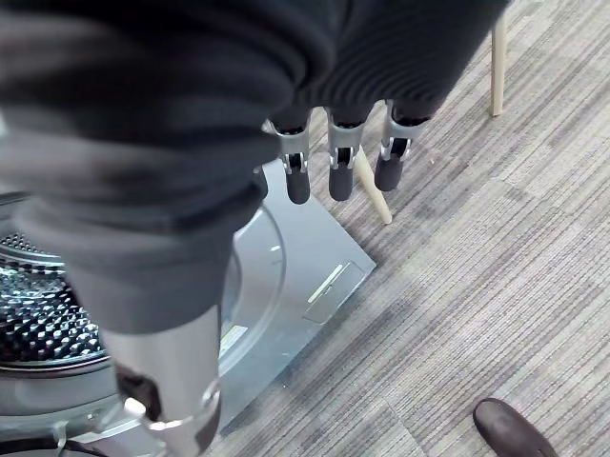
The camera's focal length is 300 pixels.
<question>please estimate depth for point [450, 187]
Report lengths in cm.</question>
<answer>about 62.3 cm</answer>
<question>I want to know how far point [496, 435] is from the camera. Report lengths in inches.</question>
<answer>about 16.9 in</answer>
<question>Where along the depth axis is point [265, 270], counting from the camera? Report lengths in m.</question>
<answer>about 0.405 m</answer>
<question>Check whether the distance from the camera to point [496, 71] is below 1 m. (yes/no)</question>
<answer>yes</answer>
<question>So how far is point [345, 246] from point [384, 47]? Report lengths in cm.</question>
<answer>about 43.0 cm</answer>
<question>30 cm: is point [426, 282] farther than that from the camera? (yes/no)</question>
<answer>yes</answer>
